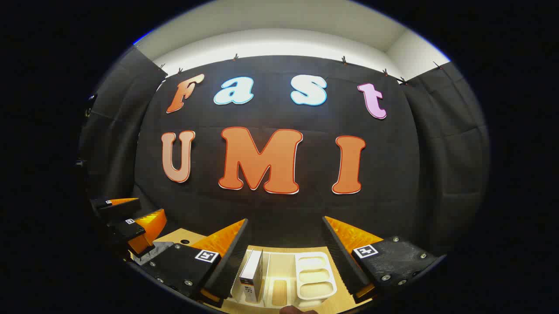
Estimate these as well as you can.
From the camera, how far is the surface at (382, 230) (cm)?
I'd estimate 56.5 centimetres.
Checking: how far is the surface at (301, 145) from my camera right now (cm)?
That's 57.8 centimetres.
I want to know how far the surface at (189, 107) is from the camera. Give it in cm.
About 61.4 centimetres.
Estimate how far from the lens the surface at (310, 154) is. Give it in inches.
That's 22.7 inches.
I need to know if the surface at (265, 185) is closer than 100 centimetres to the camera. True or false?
true
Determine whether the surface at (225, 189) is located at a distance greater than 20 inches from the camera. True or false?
true
